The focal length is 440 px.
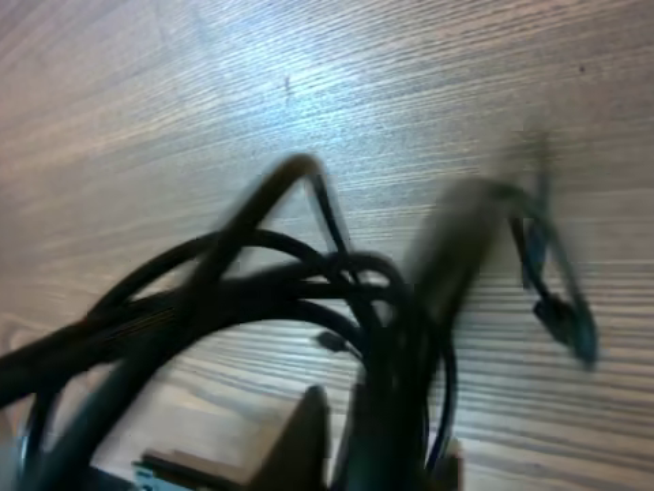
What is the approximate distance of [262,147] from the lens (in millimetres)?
315

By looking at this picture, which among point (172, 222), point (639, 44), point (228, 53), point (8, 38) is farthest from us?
point (8, 38)

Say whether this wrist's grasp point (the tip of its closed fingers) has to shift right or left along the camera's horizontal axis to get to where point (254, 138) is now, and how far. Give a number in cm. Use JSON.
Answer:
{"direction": "left", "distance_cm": 5.5}

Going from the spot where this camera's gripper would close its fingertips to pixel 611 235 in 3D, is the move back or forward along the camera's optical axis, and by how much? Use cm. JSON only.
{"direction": "forward", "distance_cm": 12.2}

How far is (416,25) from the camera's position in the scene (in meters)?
0.237

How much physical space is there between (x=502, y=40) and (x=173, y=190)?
27.6cm

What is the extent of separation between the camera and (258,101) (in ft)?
1.004

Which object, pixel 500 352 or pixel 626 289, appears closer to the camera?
pixel 626 289

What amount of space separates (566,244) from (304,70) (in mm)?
187

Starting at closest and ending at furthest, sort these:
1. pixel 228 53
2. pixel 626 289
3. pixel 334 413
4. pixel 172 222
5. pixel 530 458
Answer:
pixel 626 289 → pixel 530 458 → pixel 228 53 → pixel 334 413 → pixel 172 222

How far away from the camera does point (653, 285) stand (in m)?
0.213

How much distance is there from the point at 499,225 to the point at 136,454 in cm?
53.5

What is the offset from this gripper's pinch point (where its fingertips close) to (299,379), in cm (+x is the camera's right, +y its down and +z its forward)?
(-2.6, 7.6, 27.2)

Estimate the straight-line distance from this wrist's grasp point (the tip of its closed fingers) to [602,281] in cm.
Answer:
19.3

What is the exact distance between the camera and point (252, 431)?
421 mm

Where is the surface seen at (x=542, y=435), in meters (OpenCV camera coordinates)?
(0.135, 0.118, 0.268)

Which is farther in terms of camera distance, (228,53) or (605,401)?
(228,53)

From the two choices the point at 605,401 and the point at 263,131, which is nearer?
the point at 605,401

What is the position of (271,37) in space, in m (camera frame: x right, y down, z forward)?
(-0.035, -0.134, 0.285)

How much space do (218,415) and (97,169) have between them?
0.868ft

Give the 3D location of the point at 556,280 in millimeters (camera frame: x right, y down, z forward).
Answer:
(126, 19, 237)

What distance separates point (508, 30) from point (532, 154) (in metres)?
0.063

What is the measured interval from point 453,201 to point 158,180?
254mm

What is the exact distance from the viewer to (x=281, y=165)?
0.304 m

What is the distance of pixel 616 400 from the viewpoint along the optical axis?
0.784ft

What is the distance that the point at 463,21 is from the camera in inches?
8.81

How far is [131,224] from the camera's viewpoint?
16.65 inches
